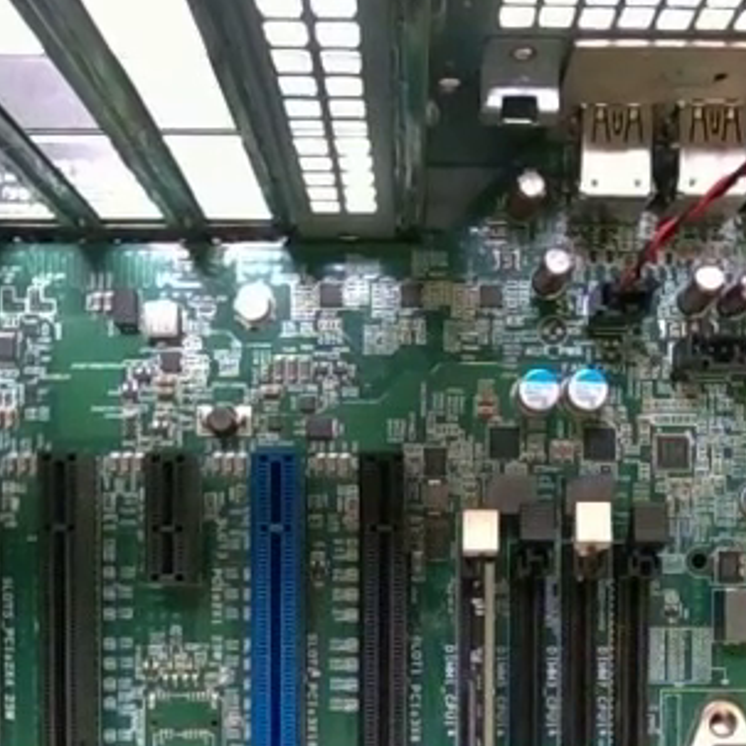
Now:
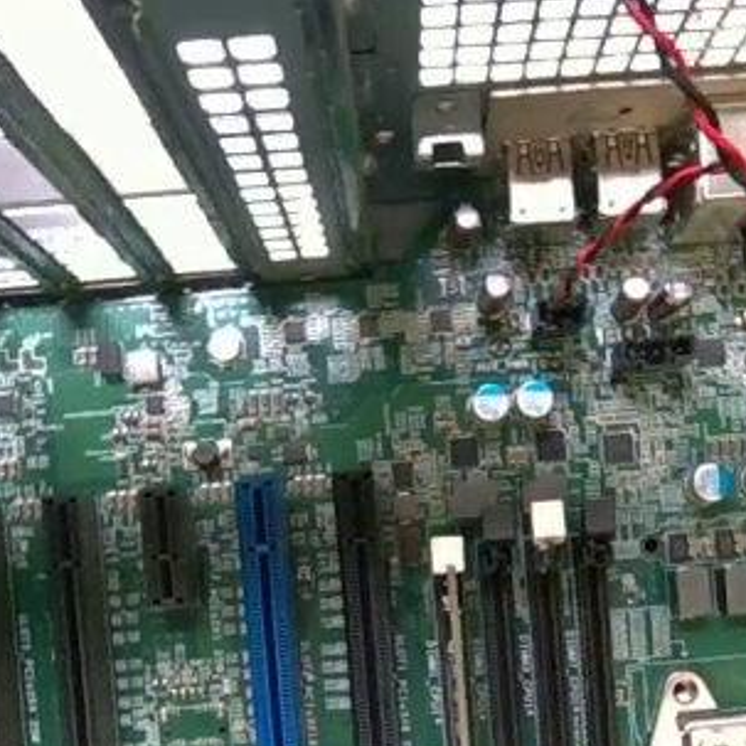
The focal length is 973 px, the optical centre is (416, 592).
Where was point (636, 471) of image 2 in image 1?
[689, 479]
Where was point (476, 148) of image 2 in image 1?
[551, 105]
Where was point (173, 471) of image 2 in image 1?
[185, 436]
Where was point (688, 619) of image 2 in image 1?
[733, 644]
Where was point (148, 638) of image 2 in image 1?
[142, 616]
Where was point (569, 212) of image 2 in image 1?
[645, 188]
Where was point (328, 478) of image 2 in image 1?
[354, 458]
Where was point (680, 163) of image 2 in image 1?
out of view
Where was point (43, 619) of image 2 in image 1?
[29, 585]
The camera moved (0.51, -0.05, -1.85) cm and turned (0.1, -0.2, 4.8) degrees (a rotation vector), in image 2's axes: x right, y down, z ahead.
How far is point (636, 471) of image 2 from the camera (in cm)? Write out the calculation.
In image 1: (689, 479)
Lens distortion: small
With the camera's turn undone = (689, 479) rotated by (-0.1, 0.2, -4.8) degrees = (682, 458)
Parallax in x = 682 - 636 = 46 px
Pixels from centre = 682 - 416 = 266 px
Depth = (focal length * move right - pixels from centre * move ahead) / parallax = (973 * 0.51 - 266 * (-1.85)) / 46 = (496.23 - (-492.1)) / 46 = 988.33 / 46 = 21.5 cm
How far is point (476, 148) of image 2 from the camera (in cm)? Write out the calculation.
In image 1: (551, 105)
Lens distortion: small
With the camera's turn undone = (551, 105) rotated by (-0.1, 0.2, -4.8) degrees = (513, 97)
Parallax in y = 97 - 148 = -51 px
Pixels from centre = 97 - 592 = -495 px
Depth = (focal length * move down - pixels from centre * move ahead) / parallax = (973 * (-0.05) - (-495) * (-1.85)) / (-51) = (-48.65 - 915.75) / (-51) = -964.4 / (-51) = 18.9 cm
